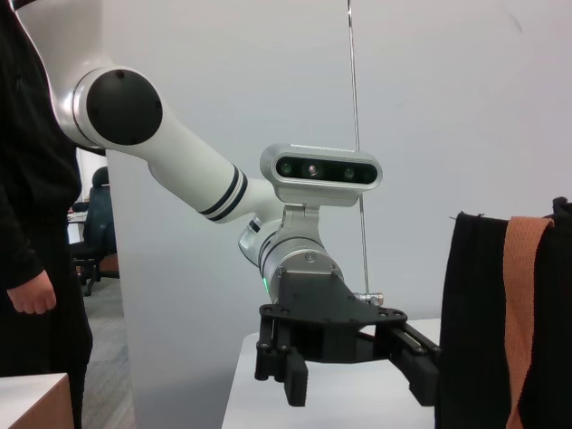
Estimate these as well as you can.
### The spot at [119, 408] closer than 900 millimeters to the lens? Write 1 for yes and 0 for no.
0

### How far back from the lens is the spot at [544, 409]?
348 millimeters

### camera to the spot at [154, 378] distance pls
869 millimeters

### Estimate depth: the spot at [516, 59].
809 millimeters

